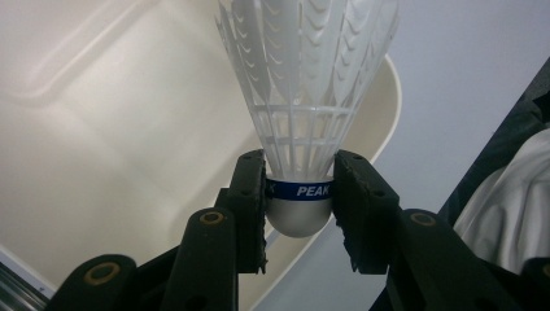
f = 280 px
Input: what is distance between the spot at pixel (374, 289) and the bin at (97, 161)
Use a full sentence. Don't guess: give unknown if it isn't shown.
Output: The spot at pixel (374, 289) and the bin at (97, 161) are 30 cm apart.
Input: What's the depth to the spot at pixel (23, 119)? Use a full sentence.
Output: Seen from the camera, the spot at pixel (23, 119) lies at a depth of 24 cm.
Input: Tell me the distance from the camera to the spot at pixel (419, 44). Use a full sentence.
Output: The z-distance from the camera to the spot at pixel (419, 44) is 31 cm.
